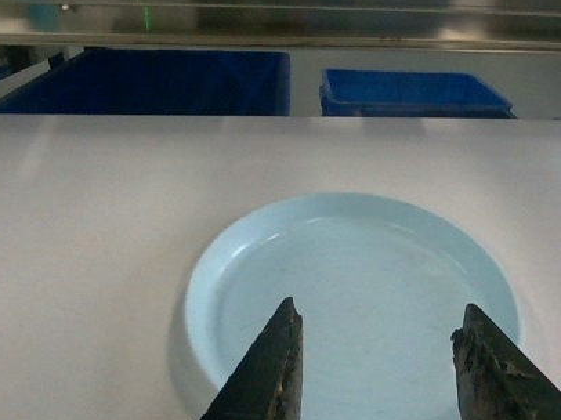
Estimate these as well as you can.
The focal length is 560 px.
Taking depth into account, the surface at (169, 339) and the smooth pale-blue plate at pixel (353, 322) are 4.0 inches apart.
The surface at (94, 290) appears at a camera distance of 13.5 inches.
Between the surface at (456, 138) and the surface at (297, 239), the one more in the foreground is the surface at (297, 239).
From the camera's viewpoint, the closer of the surface at (308, 252) and the surface at (67, 382) is the surface at (67, 382).
The estimated distance from the surface at (94, 290) to the surface at (308, 252) is 5.2 inches.
The surface at (169, 339) has a depth from the camera of 12.2 inches.
